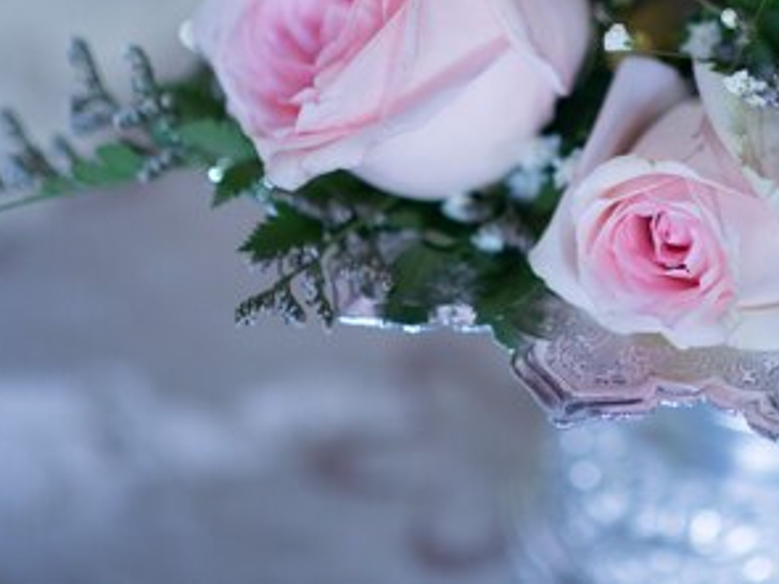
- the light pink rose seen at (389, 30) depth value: 36.9 cm
